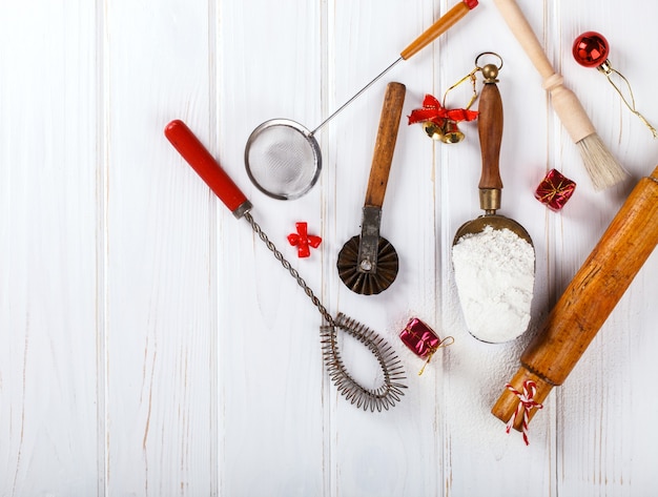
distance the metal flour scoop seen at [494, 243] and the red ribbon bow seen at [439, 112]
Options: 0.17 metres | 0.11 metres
0.11 metres
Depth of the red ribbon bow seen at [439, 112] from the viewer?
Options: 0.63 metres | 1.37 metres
0.63 metres
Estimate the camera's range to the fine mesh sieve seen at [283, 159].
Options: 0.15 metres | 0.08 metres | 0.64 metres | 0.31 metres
0.64 metres
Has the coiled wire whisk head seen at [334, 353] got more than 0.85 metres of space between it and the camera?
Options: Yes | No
No
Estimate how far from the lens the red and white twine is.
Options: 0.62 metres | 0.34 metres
0.62 metres
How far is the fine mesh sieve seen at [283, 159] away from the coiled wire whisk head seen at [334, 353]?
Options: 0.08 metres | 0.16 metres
0.16 metres
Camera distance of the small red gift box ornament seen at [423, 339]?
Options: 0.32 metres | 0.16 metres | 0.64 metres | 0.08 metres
0.64 metres
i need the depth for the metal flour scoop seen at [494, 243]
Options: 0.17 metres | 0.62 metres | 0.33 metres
0.62 metres
